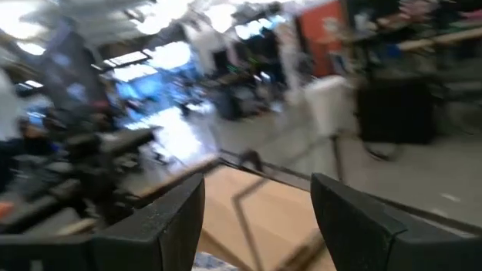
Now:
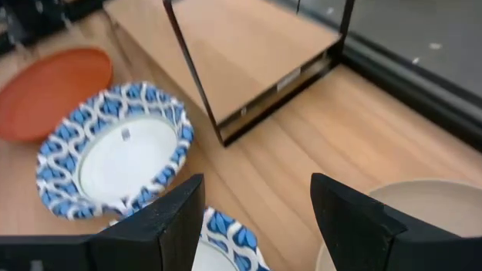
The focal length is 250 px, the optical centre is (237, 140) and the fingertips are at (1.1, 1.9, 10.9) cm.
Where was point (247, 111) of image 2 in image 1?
[288, 267]
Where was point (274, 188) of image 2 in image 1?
out of view
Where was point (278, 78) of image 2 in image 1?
[306, 238]
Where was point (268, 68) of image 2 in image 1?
[294, 230]
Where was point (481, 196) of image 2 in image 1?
out of view
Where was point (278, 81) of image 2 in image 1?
[306, 240]
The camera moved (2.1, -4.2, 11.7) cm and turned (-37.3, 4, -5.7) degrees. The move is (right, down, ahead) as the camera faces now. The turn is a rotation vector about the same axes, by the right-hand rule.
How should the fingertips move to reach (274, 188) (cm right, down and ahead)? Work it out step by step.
Same point in image 1: out of view, so can't triangulate
Depth by eye ≈ 26.8 cm
Right of the camera = (x - centre x) · depth / focal length = (274 - 237) · 26.8 / 250 = 4.0 cm
Down from the camera = (y - centre y) · depth / focal length = (188 - 140) · 26.8 / 250 = 5.1 cm
From the fingertips = (right, down, depth) - fingertips = (4.0, 5.1, 26.8) - (1.1, 1.9, 10.9) = (2.9, 3.2, 15.9) cm
Between the fingers? no
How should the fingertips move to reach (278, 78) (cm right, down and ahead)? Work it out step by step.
Same point in image 1: (306, 238)
Lens distortion: small
Without the rotation = (306, 238) rotated by (37.3, -4, 5.7) degrees = (283, 74)
Parallax in x = 283 - 278 = 5 px, too small to triangulate
Depth by eye ≈ 29.2 cm
Right of the camera = (x - centre x) · depth / focal length = (278 - 237) · 29.2 / 250 = 4.8 cm
Down from the camera = (y - centre y) · depth / focal length = (78 - 140) · 29.2 / 250 = -7.2 cm
From the fingertips = (right, down, depth) - fingertips = (4.8, -7.2, 29.2) - (1.1, 1.9, 10.9) = (3.7, -9.1, 18.3) cm
Between the fingers? no
